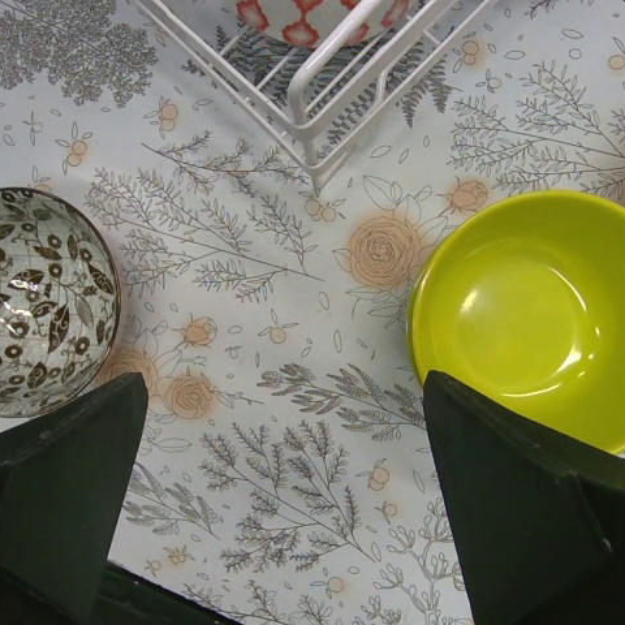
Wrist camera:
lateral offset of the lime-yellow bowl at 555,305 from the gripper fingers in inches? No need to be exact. right by 5
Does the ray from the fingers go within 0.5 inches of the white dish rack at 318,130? No
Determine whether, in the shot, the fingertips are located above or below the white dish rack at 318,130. Below
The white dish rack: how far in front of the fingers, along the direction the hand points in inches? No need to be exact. 4
